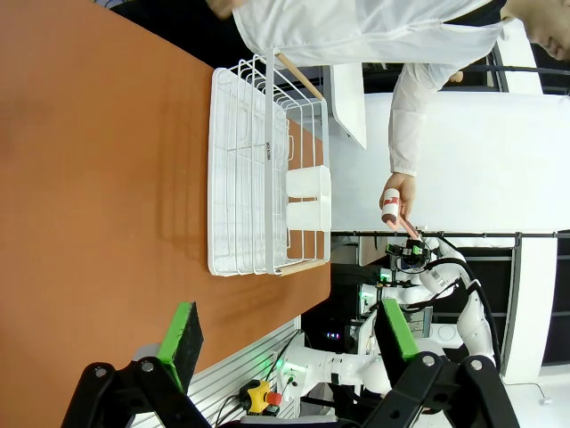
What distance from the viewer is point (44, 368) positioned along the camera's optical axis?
27.2 centimetres

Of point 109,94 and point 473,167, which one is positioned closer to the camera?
point 109,94

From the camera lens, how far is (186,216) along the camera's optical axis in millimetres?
515

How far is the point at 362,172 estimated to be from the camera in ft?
6.88

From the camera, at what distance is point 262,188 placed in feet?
2.40

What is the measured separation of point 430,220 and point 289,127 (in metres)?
1.48

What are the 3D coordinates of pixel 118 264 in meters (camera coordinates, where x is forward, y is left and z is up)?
(0.392, 0.223, -0.061)

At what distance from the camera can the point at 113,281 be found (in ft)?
1.25

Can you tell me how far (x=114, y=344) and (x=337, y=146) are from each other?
1.97 meters

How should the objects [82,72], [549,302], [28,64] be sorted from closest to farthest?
[28,64], [82,72], [549,302]

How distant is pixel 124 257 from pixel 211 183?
0.22m

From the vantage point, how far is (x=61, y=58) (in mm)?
296

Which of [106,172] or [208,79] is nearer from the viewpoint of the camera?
[106,172]

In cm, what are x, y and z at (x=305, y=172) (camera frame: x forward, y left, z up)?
(78.9, -5.2, 11.4)

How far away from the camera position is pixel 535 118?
5.333 ft

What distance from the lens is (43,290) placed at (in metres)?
0.29

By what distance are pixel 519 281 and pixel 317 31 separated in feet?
9.97

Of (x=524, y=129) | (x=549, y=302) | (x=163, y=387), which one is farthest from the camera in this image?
(x=549, y=302)

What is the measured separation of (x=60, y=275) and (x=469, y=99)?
2.29 metres

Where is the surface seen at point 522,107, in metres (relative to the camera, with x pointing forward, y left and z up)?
(1.659, -1.595, 0.747)

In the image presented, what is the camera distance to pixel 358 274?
1820 millimetres

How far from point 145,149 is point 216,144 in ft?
0.56

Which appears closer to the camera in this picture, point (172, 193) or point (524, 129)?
point (172, 193)
